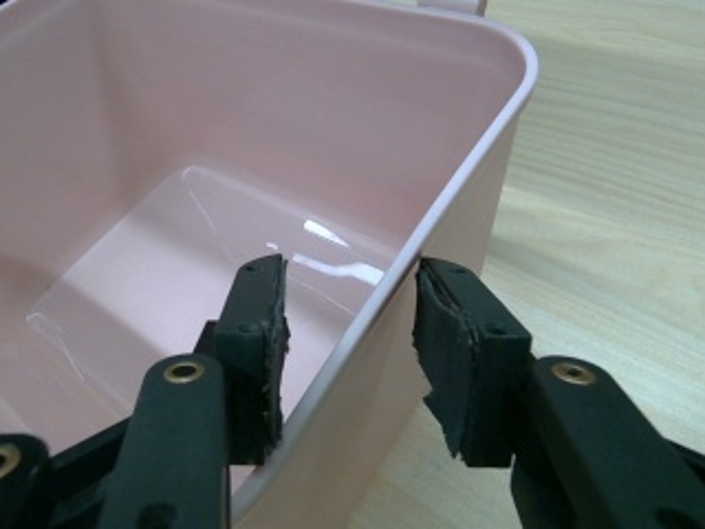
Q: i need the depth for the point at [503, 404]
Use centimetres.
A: 7.3 centimetres.
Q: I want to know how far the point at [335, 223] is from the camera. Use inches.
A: 10.4 inches.
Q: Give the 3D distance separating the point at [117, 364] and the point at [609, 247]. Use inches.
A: 9.8 inches.
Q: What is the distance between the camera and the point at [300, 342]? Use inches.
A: 8.9 inches.
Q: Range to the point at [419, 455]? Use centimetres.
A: 19.5 centimetres.
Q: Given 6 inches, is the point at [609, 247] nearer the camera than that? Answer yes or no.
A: No.
